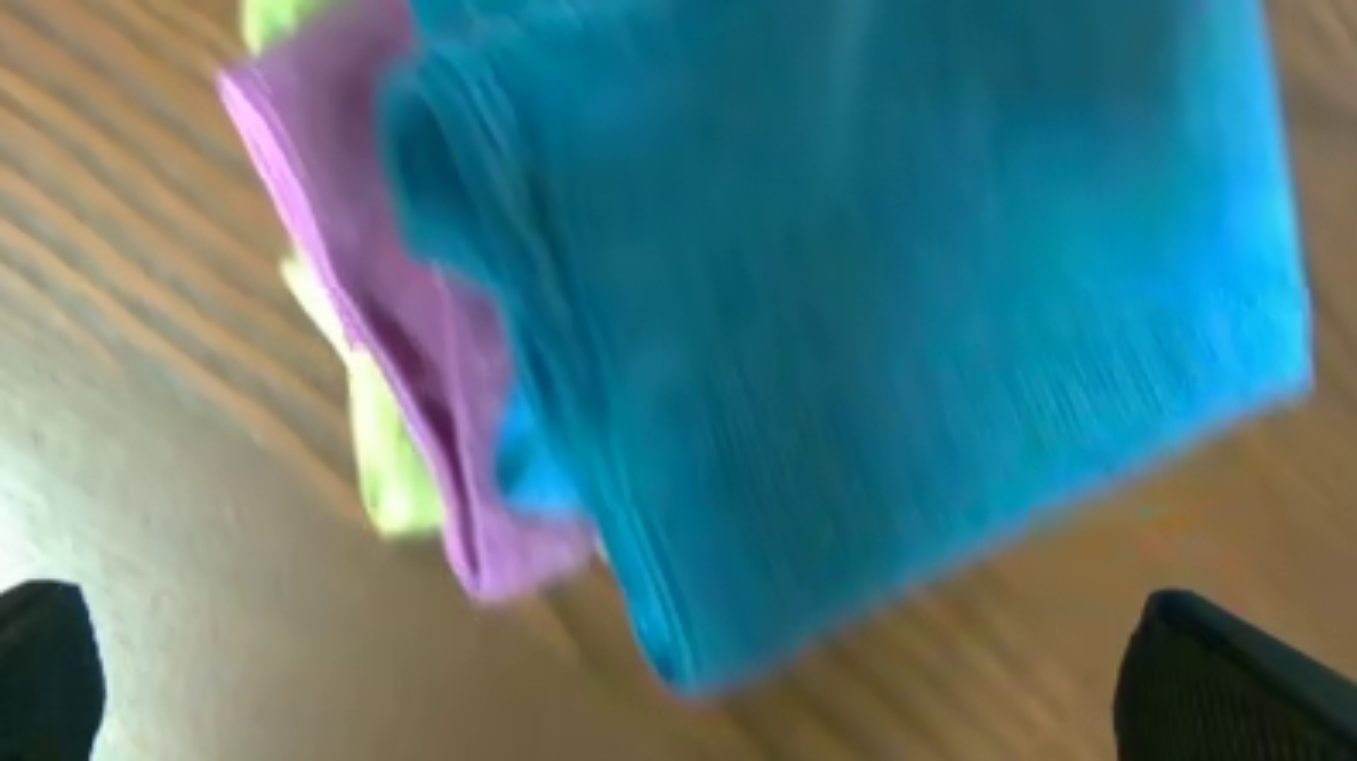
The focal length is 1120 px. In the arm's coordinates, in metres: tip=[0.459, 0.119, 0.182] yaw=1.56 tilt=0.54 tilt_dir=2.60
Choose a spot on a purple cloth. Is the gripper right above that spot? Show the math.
Purple cloth: at (419, 317)
Spot straight below the gripper: (418, 440)
Offset right in the image: about 0.000 m
Offset up in the image: about 0.022 m
Image right, in the arm's axes = (cos(yaw), sin(yaw)) = (cos(1.56), sin(1.56)) = (0.011, 1.000)
Image up, in the arm's axes = (-sin(yaw), cos(yaw)) = (-1.000, 0.011)
Move = offset right * image right + offset up * image up = 0.000 * (0.011, 1.000) + 0.022 * (-1.000, 0.011) = (-0.022, 0.000) m
Goal = tip + move = (0.459, 0.119) + (-0.022, 0.000) = (0.437, 0.119) m
Distance to move = sqrt((-0.022)^2 + 0.000^2) = 0.022 m
Lined up (within 0.02 m)? 0.022 >= 0.02, so no
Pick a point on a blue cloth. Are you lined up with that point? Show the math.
Blue cloth: at (837, 121)
Spot straight below the gripper: (418, 440)
Offset right in the image: about 0.058 m
Offset up in the image: about 0.054 m
Image right, in the arm's axes = (cos(yaw), sin(yaw)) = (cos(1.56), sin(1.56)) = (0.011, 1.000)
Image up, in the arm's axes = (-sin(yaw), cos(yaw)) = (-1.000, 0.011)
Move = offset right * image right + offset up * image up = 0.058 * (0.011, 1.000) + 0.054 * (-1.000, 0.011) = (-0.053, 0.059) m
Goal = tip + move = (0.459, 0.119) + (-0.053, 0.059) = (0.406, 0.178) m
Distance to move = sqrt((-0.053)^2 + 0.059^2) = 0.079 m
Lined up (within 0.02 m)? 0.079 >= 0.02, so no
